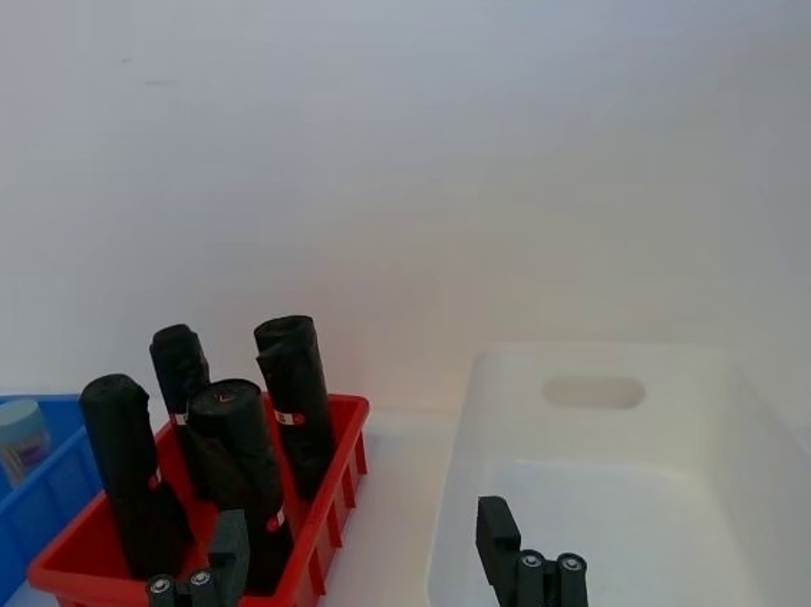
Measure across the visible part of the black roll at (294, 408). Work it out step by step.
True size ≈ 4.3 cm
Opposite edges: (276, 412), (328, 402)
Size in pixels = sqrt((328 - 276)^2 + (412 - 402)^2) = 53 px
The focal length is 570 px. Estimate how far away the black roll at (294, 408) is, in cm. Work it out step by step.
Depth = focal length * true size / size in pixels = 570 * 4.3 / 53 = 46.2 cm
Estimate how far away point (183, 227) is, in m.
0.595
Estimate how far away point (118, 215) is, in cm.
60.9
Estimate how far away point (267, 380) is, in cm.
44.0
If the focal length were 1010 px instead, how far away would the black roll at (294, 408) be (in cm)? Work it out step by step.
Depth = focal length * true size / size in pixels = 1010 * 4.3 / 53 = 81.9 cm
